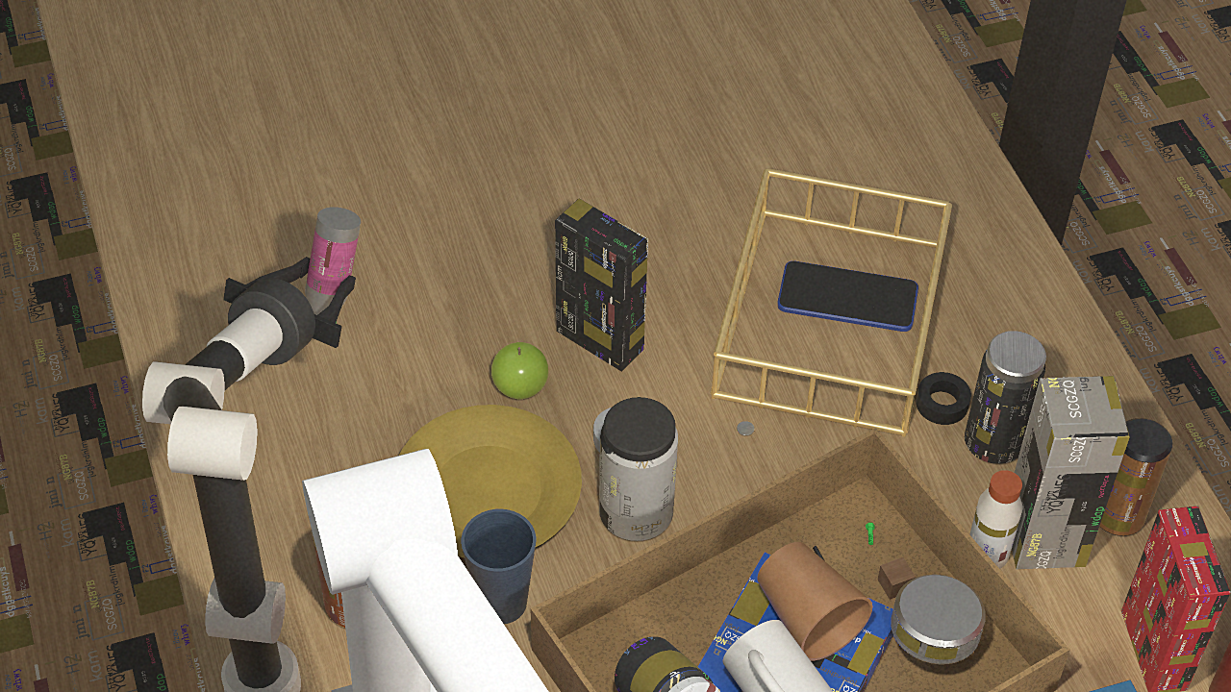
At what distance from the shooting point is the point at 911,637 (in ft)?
6.489

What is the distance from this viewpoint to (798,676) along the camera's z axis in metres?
1.914

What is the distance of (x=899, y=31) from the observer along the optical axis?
260.1cm

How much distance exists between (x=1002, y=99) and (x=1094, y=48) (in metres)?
0.884

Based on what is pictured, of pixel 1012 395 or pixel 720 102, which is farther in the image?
pixel 720 102

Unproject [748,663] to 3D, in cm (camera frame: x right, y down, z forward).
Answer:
(12.0, 28.7, 192.9)

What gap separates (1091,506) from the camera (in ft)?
6.666

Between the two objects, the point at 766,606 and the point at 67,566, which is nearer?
the point at 766,606

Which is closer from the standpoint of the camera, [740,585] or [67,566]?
[740,585]

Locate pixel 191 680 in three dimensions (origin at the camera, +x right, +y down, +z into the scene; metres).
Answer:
(-0.615, 0.486, 3.101)

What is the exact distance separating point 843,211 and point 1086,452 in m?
0.543

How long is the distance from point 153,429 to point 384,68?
1.885 feet

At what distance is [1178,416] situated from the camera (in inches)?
135.05

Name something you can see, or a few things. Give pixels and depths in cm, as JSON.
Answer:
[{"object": "block", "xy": [894, 576], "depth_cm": 207.3}]

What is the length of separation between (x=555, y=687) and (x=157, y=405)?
1.520 feet

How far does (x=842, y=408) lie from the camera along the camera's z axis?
7.335 feet

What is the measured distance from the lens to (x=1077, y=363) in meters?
2.278

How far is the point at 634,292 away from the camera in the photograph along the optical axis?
218.3 cm
